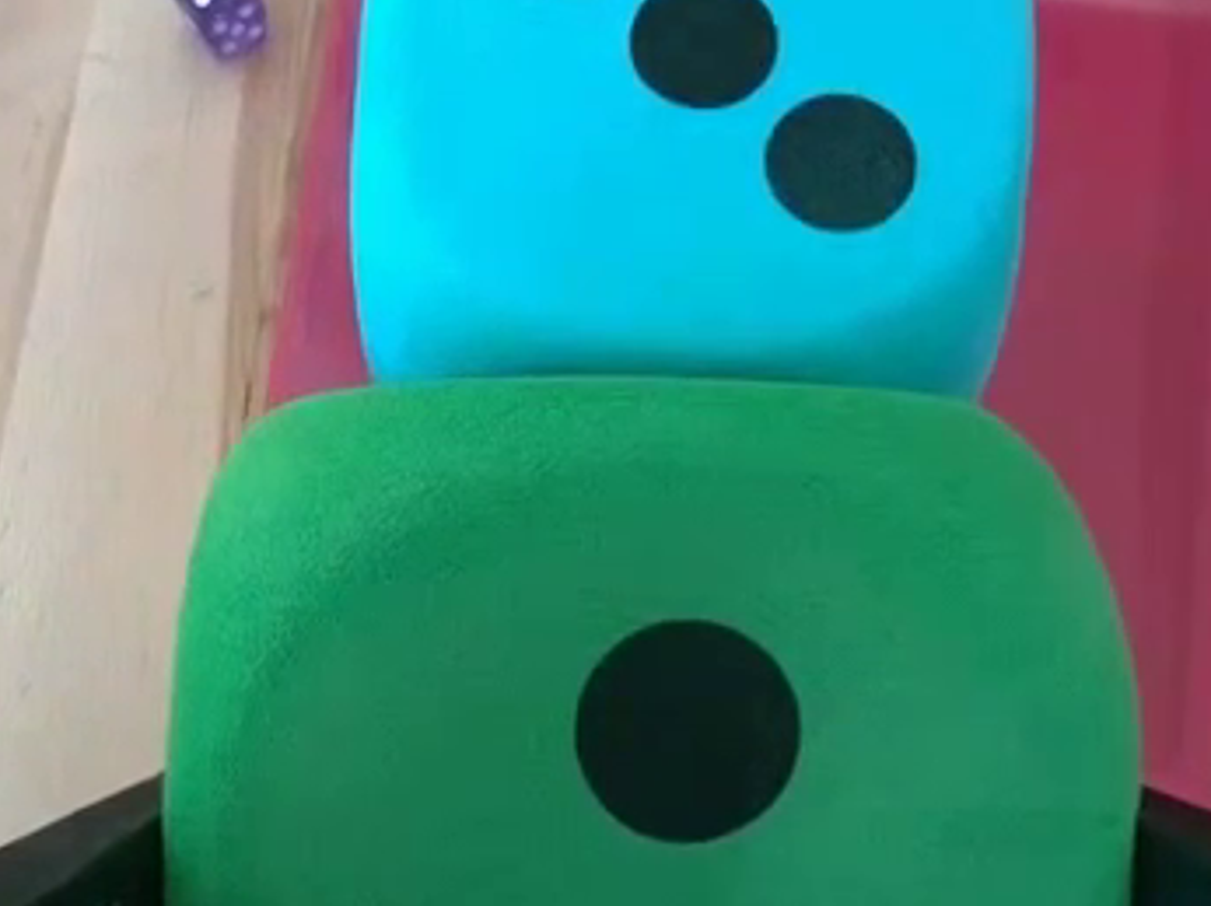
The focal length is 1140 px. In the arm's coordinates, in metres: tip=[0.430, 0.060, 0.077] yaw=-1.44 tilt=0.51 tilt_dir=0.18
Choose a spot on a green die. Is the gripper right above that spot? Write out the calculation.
Green die: pixel (649, 792)
Going straight down, the gripper lands at: (635, 805)
Gap right in the picture ≈ -0.001 m
Gap up in the picture ≈ 0.001 m
Picture right, in the arm's axes = (cos(yaw), sin(yaw)) = (cos(-1.44), sin(-1.44)) = (0.130, -0.991)
Picture up, in the arm's axes = (-sin(yaw), cos(yaw)) = (0.991, 0.130)
Move = gap right × picture right + gap up × picture up = -0.001 × (0.130, -0.991) + 0.001 × (0.991, 0.130) = (0.001, 0.001) m
Goal = tip + move = (0.430, 0.060) + (0.001, 0.001) = (0.431, 0.061) m
Distance to move = √(0.001² + 0.001²) = 0.001 m
Lined up (within 0.02 m)? 0.001 < 0.02, so yes
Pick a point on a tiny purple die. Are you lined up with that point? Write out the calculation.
Tiny purple die: pixel (236, 36)
Going straight down, the gripper lands at: (635, 805)
Gap right in the picture ≈ -0.070 m
Gap up in the picture ≈ 0.145 m
Picture right, in the arm's axes = (cos(yaw), sin(yaw)) = (cos(-1.44), sin(-1.44)) = (0.130, -0.991)
Picture up, in the arm's axes = (-sin(yaw), cos(yaw)) = (0.991, 0.130)
Move = gap right × picture right + gap up × picture up = -0.070 × (0.130, -0.991) + 0.145 × (0.991, 0.130) = (0.135, 0.088) m
Goal = tip + move = (0.430, 0.060) + (0.135, 0.088) = (0.565, 0.148) m
Distance to move = √(0.135² + 0.088²) = 0.161 m
Lined up (within 0.02 m)? 0.161 ≥ 0.02, so no
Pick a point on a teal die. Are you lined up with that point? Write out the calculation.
Teal die: pixel (687, 162)
Going straight down, the gripper lands at: (635, 805)
Gap right in the picture ≈ 0.007 m
Gap up in the picture ≈ 0.071 m
Picture right, in the arm's axes = (cos(yaw), sin(yaw)) = (cos(-1.44), sin(-1.44)) = (0.130, -0.991)
Picture up, in the arm's axes = (-sin(yaw), cos(yaw)) = (0.991, 0.130)
Move = gap right × picture right + gap up × picture up = 0.007 × (0.130, -0.991) + 0.071 × (0.991, 0.130) = (0.071, 0.002) m
Goal = tip + move = (0.430, 0.060) + (0.071, 0.002) = (0.501, 0.062) m
Distance to move = √(0.071² + 0.002²) = 0.071 m
Lined up (within 0.02 m)? 0.071 ≥ 0.02, so no
